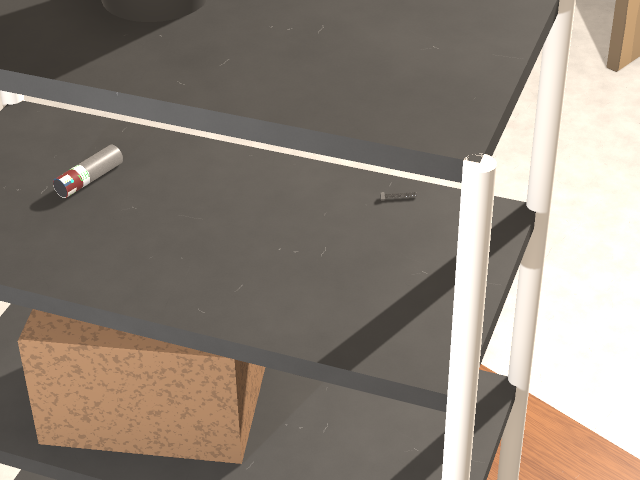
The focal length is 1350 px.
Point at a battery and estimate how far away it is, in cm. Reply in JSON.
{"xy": [87, 171], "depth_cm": 87.7}
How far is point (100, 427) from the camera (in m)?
0.90
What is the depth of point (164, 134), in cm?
93.1
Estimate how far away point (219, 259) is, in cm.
82.3
